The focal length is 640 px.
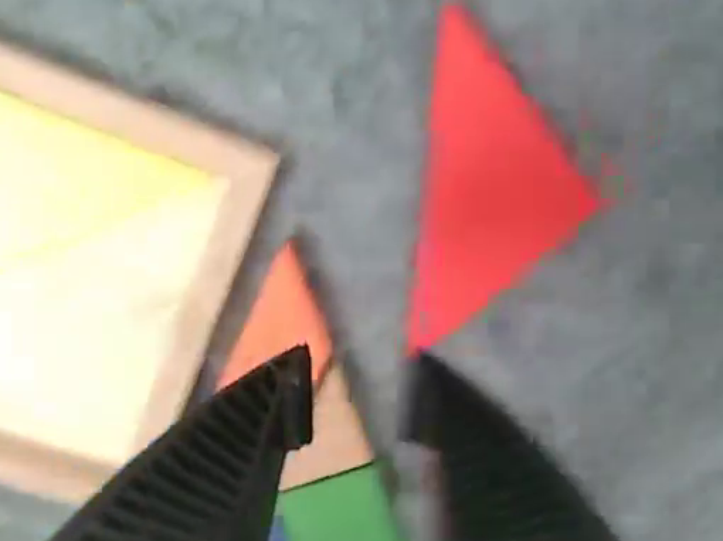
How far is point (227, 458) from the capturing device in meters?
0.095

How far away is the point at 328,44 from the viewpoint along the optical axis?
0.167 m

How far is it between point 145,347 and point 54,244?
1.52 inches

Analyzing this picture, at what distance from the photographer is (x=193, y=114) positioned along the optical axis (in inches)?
6.69

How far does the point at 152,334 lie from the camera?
18.6 cm

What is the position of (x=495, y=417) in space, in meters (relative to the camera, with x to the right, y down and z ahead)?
(0.022, 0.024, 0.109)

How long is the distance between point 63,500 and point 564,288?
0.557 ft

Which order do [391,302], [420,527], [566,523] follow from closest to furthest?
[566,523], [391,302], [420,527]

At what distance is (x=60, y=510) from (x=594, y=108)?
203 mm

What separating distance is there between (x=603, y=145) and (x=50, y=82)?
0.147 metres

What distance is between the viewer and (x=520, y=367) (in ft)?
0.660

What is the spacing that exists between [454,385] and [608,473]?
125mm

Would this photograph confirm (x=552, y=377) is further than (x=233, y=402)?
Yes

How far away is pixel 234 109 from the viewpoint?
0.559ft

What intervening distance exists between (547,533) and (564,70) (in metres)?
0.129

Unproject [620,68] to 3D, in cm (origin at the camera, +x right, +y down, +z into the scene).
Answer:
(6.9, -5.4, 17.4)

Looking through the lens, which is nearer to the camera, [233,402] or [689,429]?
[233,402]

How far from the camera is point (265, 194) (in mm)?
179

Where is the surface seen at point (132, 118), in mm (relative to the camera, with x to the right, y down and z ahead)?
(-58, -39, 162)

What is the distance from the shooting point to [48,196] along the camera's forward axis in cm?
16.8

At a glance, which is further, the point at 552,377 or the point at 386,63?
the point at 552,377

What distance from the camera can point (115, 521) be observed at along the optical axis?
8.2 cm

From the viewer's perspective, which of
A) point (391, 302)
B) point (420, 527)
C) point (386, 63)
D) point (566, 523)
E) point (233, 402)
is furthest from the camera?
point (420, 527)
